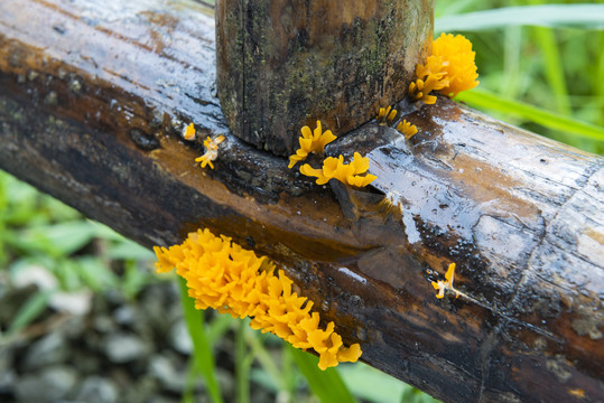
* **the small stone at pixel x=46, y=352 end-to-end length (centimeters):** 3.0
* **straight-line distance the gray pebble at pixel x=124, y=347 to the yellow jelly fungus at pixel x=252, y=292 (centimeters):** 24.7
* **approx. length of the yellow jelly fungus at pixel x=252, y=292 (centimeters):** 9.0
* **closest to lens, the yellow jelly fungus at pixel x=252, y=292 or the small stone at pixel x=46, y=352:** yellow jelly fungus
